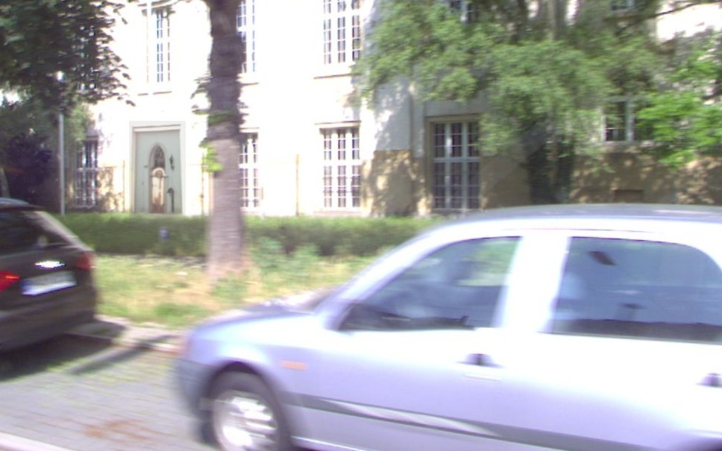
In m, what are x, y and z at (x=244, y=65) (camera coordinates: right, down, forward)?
(-1.45, -1.92, 8.95)

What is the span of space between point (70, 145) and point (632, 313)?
26.8m

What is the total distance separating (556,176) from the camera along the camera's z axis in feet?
81.0

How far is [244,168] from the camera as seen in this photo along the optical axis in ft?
29.4

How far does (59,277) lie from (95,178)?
28.6 meters

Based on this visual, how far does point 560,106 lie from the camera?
58.3 feet

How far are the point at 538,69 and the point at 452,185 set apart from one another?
915 centimetres

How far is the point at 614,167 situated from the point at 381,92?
7.99 metres

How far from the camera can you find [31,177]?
31520 mm

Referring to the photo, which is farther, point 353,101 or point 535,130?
point 353,101

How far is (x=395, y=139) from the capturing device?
26022 millimetres

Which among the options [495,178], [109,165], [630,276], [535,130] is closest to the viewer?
[630,276]

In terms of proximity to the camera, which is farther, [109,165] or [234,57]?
[109,165]

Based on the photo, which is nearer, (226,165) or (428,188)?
(226,165)

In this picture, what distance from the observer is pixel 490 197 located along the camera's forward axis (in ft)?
81.4

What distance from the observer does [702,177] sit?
928 inches

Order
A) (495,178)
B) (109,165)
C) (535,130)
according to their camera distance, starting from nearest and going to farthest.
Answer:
(535,130) → (495,178) → (109,165)

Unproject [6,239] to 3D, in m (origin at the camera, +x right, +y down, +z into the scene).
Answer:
(-3.31, 0.13, 6.50)

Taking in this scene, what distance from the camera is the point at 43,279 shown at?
19.2 feet

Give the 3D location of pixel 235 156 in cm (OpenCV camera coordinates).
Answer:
(-155, -81, 882)

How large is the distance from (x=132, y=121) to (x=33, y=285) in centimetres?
2701

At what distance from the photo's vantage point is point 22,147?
101 feet

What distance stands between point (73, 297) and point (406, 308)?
3.46 meters
